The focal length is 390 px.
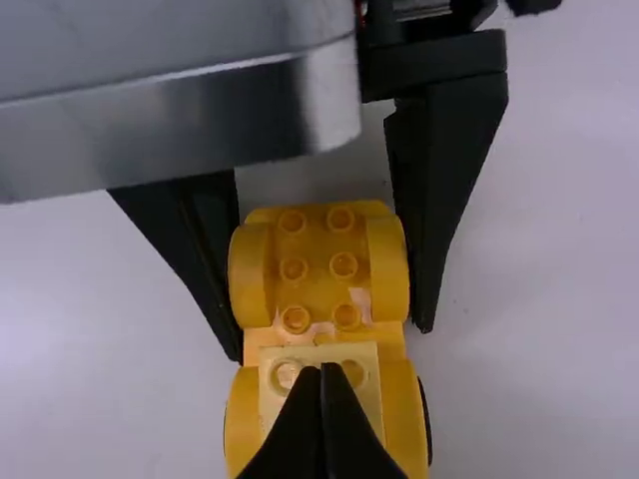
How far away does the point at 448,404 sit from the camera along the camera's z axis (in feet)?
0.428

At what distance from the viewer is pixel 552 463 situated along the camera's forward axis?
123 millimetres

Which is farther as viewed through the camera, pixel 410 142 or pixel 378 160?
pixel 378 160

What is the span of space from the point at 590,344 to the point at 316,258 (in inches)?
3.94

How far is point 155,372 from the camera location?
0.467 feet

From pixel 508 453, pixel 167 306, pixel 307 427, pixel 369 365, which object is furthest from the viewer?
pixel 167 306

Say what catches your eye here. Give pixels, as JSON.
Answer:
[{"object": "pale block", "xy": [359, 383]}]

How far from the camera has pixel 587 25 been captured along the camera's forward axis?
0.169 m

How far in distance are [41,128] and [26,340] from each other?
14.1 cm

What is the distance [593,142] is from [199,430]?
7.25 inches

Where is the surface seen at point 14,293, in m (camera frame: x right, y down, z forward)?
(-0.123, 0.020, 0.156)

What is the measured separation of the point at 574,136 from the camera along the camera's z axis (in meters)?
0.155

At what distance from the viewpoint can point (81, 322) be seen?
15.0 cm

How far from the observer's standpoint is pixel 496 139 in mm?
157

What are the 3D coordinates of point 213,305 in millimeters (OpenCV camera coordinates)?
(-33, 19, 120)

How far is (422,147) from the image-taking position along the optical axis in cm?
9.5

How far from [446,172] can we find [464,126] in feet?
0.039

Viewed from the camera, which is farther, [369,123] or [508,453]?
[369,123]
